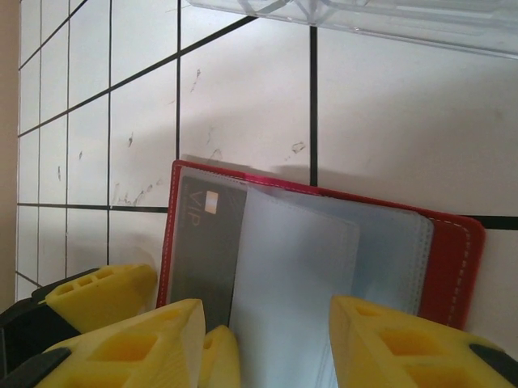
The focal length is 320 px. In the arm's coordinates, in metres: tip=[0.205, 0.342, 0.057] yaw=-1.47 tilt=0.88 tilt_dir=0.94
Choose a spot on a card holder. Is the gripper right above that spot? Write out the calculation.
Card holder: pixel (297, 250)
Going straight down, the gripper lands at: (329, 294)
Error right in the picture: about -0.013 m
Error up in the picture: about 0.015 m
Picture right, in the arm's axes = (cos(yaw), sin(yaw)) = (cos(-1.47), sin(-1.47)) = (0.101, -0.995)
Picture up, in the arm's axes = (-sin(yaw), cos(yaw)) = (0.995, 0.101)
Move = error right * picture right + error up * picture up = -0.013 * (0.101, -0.995) + 0.015 * (0.995, 0.101) = (0.014, 0.014) m
Goal = tip + move = (0.205, 0.342) + (0.014, 0.014) = (0.219, 0.356) m
Length of the move = sqrt(0.014^2 + 0.014^2) = 0.01980 m
Lined up (within 0.02 m)? 0.01980 < 0.02, so yes
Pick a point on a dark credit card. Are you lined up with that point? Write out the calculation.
Dark credit card: pixel (211, 208)
Going straight down, the gripper lands at: (329, 294)
Error right in the picture: about -0.067 m
Error up in the picture: about 0.035 m
Picture right, in the arm's axes = (cos(yaw), sin(yaw)) = (cos(-1.47), sin(-1.47)) = (0.101, -0.995)
Picture up, in the arm's axes = (-sin(yaw), cos(yaw)) = (0.995, 0.101)
Move = error right * picture right + error up * picture up = -0.067 * (0.101, -0.995) + 0.035 * (0.995, 0.101) = (0.028, 0.070) m
Goal = tip + move = (0.205, 0.342) + (0.028, 0.070) = (0.233, 0.412) m
Length of the move = sqrt(0.028^2 + 0.070^2) = 0.075 m
Lined up (within 0.02 m)? 0.075 >= 0.02, so no
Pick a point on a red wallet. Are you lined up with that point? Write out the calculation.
Red wallet: pixel (459, 236)
Going straight down, the gripper lands at: (329, 294)
Error right in the picture: about 0.041 m
Error up in the picture: about 0.021 m
Picture right, in the arm's axes = (cos(yaw), sin(yaw)) = (cos(-1.47), sin(-1.47)) = (0.101, -0.995)
Picture up, in the arm's axes = (-sin(yaw), cos(yaw)) = (0.995, 0.101)
Move = error right * picture right + error up * picture up = 0.041 * (0.101, -0.995) + 0.021 * (0.995, 0.101) = (0.025, -0.039) m
Goal = tip + move = (0.205, 0.342) + (0.025, -0.039) = (0.230, 0.303) m
Length of the move = sqrt(0.025^2 + (-0.039)^2) = 0.046 m
Lined up (within 0.02 m)? 0.046 >= 0.02, so no
